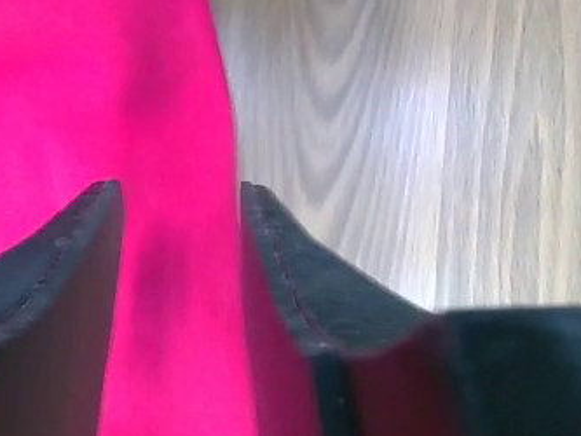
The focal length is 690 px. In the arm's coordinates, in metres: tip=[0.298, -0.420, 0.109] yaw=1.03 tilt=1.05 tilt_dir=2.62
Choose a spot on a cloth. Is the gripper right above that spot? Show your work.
Cloth: pixel (63, 68)
Where the gripper would land: (195, 207)
Gap right in the image ≈ -0.043 m
Gap up in the image ≈ 0.045 m
Image right, in the arm's axes = (cos(yaw), sin(yaw)) = (cos(1.03), sin(1.03)) = (0.515, 0.857)
Image up, in the arm's axes = (-sin(yaw), cos(yaw)) = (-0.857, 0.515)
Move = gap right × image right + gap up × image up = -0.043 × (0.515, 0.857) + 0.045 × (-0.857, 0.515) = (-0.061, -0.014) m
Goal = tip + move = (0.298, -0.420) + (-0.061, -0.014) = (0.237, -0.434) m
Length of the move = √((-0.061)² + (-0.014)²) = 0.063 m
Lined up (within 0.02 m)? 0.063 ≥ 0.02, so no
